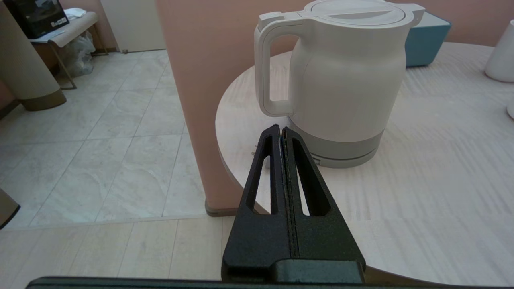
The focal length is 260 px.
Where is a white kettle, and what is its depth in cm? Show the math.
Pixel: (347, 71)
Edge pixels: (254, 49), (397, 93)
Apparent size = sqrt((397 - 254)^2 + (93 - 49)^2) = 150 px
Actual size: about 17.5 cm
Depth = focal length * actual size / apparent size = 260 * 17.5 / 150 = 30.3 cm
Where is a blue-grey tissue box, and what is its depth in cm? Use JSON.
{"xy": [427, 33], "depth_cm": 52.5}
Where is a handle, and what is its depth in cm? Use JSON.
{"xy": [279, 24], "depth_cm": 27.4}
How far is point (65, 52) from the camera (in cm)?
213.1
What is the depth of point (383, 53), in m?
0.27
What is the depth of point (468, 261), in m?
0.27
